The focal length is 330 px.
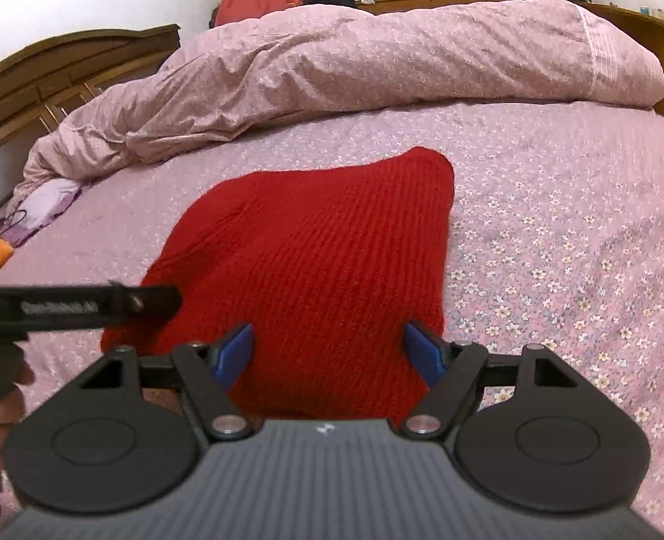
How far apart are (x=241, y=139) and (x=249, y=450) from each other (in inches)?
27.86

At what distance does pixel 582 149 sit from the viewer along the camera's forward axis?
1.158 ft

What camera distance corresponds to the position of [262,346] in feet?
0.44

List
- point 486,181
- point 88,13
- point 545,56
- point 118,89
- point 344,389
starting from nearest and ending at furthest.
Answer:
point 344,389 < point 486,181 < point 545,56 < point 118,89 < point 88,13

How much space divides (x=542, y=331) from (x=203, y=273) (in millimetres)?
227

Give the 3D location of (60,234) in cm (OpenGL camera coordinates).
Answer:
(-59.0, 6.4, -53.7)

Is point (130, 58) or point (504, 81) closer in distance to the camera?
point (504, 81)

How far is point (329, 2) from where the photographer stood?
1774 mm

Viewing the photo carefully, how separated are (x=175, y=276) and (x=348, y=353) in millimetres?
121

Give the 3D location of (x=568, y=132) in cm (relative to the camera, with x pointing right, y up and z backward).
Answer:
(38.2, 21.1, -39.6)

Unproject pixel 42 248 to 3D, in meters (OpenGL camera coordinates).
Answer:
(-0.620, 0.032, -0.506)

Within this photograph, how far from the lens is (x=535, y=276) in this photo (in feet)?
0.76

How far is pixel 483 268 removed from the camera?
0.827 feet

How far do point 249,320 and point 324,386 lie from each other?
0.142ft

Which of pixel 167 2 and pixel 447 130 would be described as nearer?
pixel 447 130

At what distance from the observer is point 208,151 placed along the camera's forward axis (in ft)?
2.13

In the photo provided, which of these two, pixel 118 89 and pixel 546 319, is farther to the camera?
pixel 118 89

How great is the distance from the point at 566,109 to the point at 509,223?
431 millimetres

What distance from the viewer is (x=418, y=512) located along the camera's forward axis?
0.04 metres

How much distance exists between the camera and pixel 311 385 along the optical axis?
128 mm

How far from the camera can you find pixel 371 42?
1.777 feet

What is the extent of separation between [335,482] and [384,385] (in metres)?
0.09

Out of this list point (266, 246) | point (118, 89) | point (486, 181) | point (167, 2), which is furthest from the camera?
point (167, 2)
